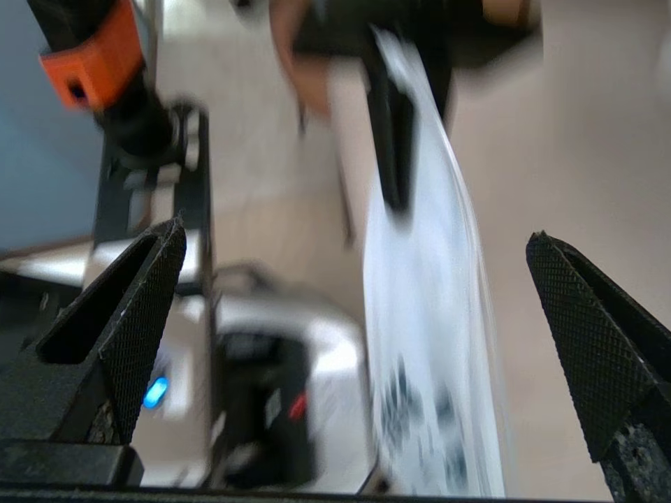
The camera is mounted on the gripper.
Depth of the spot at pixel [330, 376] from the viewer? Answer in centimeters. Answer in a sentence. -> The spot at pixel [330, 376] is at a depth of 83 cm.
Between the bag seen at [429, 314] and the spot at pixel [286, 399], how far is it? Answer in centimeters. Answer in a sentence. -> Measured point to point, the spot at pixel [286, 399] and the bag seen at [429, 314] are 71 cm apart.
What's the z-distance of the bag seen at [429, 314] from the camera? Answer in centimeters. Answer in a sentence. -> The camera's distance to the bag seen at [429, 314] comes out to 17 cm.
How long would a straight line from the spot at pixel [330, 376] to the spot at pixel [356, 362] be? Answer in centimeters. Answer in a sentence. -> The vector from the spot at pixel [330, 376] to the spot at pixel [356, 362] has a length of 6 cm.
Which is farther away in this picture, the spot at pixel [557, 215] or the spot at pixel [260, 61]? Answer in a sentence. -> In this photo, of the spot at pixel [557, 215] and the spot at pixel [260, 61], the more distant one is the spot at pixel [260, 61].
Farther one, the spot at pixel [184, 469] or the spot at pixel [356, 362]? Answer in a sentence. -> Checking the spot at pixel [184, 469] against the spot at pixel [356, 362], the farther from the camera turns out to be the spot at pixel [356, 362].
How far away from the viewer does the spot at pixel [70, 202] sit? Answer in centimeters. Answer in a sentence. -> The picture puts the spot at pixel [70, 202] at a depth of 114 cm.
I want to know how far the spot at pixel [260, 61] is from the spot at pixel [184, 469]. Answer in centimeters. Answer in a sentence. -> Taking depth into account, the spot at pixel [260, 61] and the spot at pixel [184, 469] are 140 cm apart.
